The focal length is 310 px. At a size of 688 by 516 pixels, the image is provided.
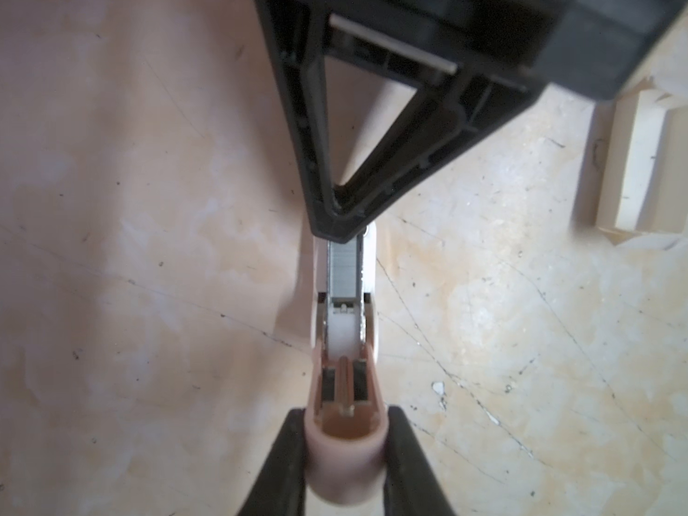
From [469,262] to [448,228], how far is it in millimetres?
18

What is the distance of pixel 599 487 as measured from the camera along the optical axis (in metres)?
0.172

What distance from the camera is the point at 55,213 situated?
0.453 feet

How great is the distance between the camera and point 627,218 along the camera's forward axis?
14.7cm

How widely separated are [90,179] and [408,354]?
162mm

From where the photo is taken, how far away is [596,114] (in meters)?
0.140

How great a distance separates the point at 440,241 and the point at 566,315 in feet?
0.241

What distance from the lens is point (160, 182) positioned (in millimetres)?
137

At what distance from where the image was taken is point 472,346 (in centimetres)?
15.6

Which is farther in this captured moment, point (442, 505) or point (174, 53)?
point (174, 53)

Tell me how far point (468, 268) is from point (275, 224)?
92 mm

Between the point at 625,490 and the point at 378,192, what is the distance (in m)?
0.210

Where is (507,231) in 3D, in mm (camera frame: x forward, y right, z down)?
(147, 77, -11)

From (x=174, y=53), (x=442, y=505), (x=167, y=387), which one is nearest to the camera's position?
(x=442, y=505)

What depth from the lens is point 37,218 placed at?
0.453 feet

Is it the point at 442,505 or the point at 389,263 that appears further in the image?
the point at 389,263

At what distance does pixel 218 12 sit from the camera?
5.00 inches

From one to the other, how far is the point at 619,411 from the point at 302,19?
8.61 inches

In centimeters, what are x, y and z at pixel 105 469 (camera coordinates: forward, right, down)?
(15.9, -11.8, 9.7)

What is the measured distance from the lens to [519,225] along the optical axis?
14.7 centimetres

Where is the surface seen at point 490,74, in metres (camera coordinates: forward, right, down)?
(0.061, 0.029, -0.034)

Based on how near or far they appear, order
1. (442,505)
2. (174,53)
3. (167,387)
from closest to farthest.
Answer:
(442,505), (174,53), (167,387)
